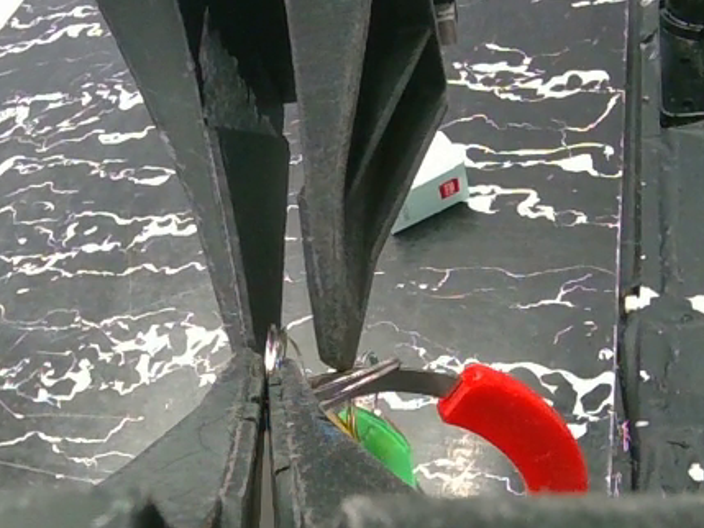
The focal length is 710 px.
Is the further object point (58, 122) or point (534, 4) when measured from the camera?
point (58, 122)

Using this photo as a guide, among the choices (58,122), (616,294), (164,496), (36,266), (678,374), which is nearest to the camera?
(164,496)

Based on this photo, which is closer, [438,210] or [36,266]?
[438,210]

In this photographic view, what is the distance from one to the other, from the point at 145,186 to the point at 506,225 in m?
0.286

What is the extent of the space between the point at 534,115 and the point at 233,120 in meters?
0.372

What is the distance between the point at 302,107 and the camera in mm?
132

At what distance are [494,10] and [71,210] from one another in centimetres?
37.3

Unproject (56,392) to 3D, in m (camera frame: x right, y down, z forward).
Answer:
(-0.193, 0.084, 0.443)

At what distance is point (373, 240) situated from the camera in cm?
15.3

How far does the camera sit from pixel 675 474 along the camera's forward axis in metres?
0.324

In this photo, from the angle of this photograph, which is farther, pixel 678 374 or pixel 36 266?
pixel 36 266

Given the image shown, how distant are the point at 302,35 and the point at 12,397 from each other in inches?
16.20

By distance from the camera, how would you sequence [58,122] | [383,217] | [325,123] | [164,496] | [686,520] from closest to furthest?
1. [686,520]
2. [164,496]
3. [325,123]
4. [383,217]
5. [58,122]

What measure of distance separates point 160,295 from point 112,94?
28.0 centimetres

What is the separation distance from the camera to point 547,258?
41.0 centimetres

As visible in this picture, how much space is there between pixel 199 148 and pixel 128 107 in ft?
1.781

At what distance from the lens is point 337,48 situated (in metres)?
0.128

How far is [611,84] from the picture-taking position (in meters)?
0.484

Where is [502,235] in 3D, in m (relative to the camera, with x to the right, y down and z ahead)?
(0.087, -0.017, 0.429)

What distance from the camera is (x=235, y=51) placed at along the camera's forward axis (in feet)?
0.507

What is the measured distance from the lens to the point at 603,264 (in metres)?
0.398

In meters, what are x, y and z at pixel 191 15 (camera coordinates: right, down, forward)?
(-0.031, -0.048, 0.134)

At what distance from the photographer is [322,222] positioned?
5.44 inches
